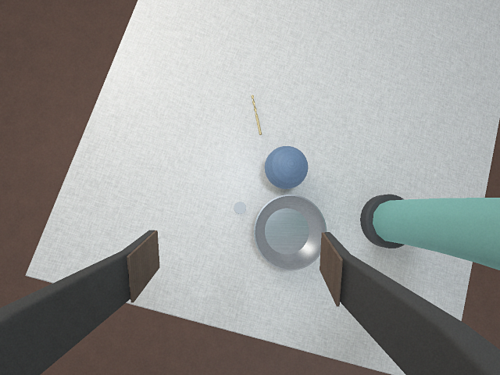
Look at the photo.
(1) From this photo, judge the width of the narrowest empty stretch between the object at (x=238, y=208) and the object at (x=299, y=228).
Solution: 1 in
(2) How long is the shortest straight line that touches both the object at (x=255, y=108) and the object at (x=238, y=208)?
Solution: 5 in
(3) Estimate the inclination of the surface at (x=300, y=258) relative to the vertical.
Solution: 44 deg
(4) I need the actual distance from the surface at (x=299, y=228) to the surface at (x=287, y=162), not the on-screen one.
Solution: 5 in
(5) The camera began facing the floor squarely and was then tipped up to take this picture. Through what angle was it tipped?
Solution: 9 deg
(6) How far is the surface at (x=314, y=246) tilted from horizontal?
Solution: 48 deg
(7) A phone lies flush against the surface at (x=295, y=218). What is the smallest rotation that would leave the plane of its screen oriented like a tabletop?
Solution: 0 deg
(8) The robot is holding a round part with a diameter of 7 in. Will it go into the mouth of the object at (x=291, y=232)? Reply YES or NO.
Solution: NO
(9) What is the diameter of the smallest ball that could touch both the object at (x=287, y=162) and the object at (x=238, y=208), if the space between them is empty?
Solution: 2 in
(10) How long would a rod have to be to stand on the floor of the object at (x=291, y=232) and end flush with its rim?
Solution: 1 in
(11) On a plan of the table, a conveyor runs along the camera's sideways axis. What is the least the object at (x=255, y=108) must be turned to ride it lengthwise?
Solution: 78 deg
